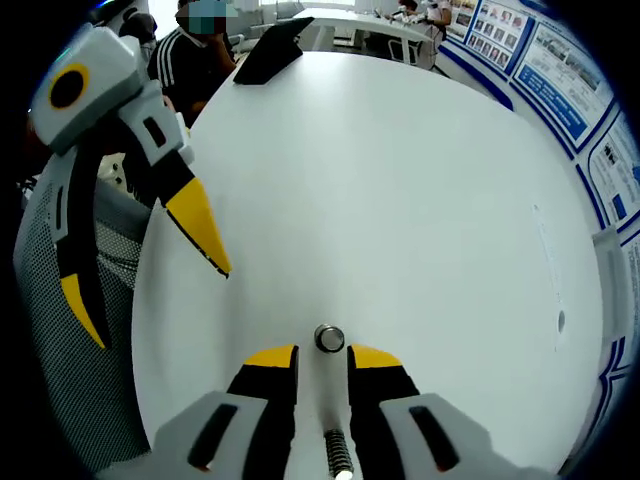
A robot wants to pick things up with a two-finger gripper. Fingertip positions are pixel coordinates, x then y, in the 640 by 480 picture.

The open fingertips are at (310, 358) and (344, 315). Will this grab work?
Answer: Yes

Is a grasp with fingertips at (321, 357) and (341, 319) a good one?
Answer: Yes

